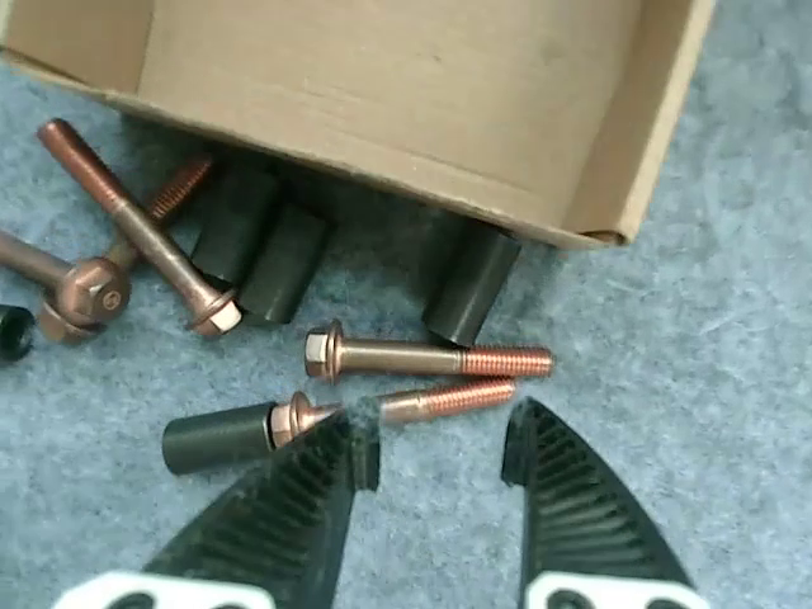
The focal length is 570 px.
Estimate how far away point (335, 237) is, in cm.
18.0
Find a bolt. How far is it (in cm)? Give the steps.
Position in the image: (216, 314)
Endpoints: (38, 131), (230, 329)
Size in the image = √((230 - 38)² + (329 - 131)²) = 276 px
Actual size ≈ 7.6 cm
Distance = focal length · actual size / size in the image = 570 · 7.6 / 276 = 15.7 cm
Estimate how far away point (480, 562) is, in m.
0.188
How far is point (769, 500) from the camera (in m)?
0.180
